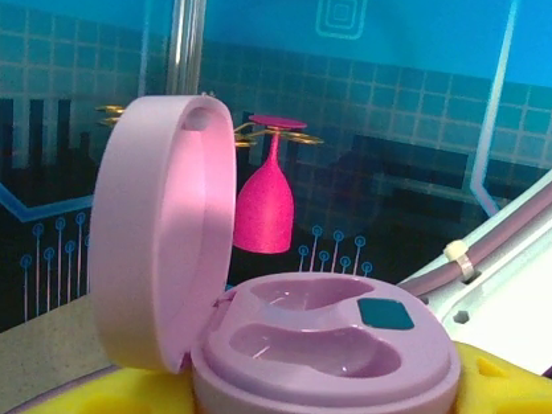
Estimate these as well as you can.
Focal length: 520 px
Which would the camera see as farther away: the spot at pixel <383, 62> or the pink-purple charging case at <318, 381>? the spot at pixel <383, 62>
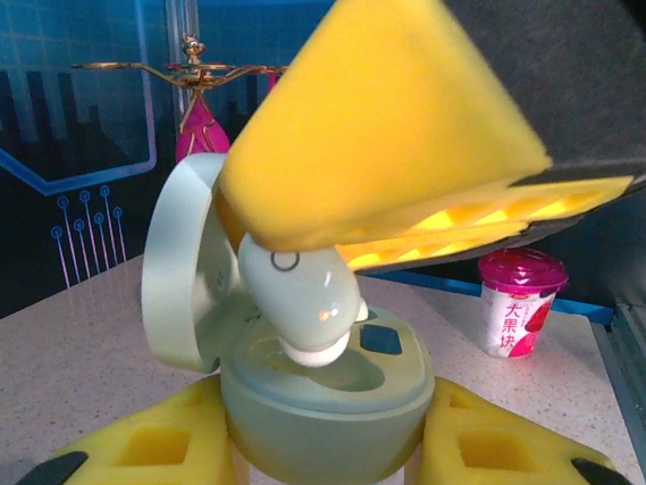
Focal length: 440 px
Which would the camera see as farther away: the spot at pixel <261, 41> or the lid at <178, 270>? the spot at pixel <261, 41>
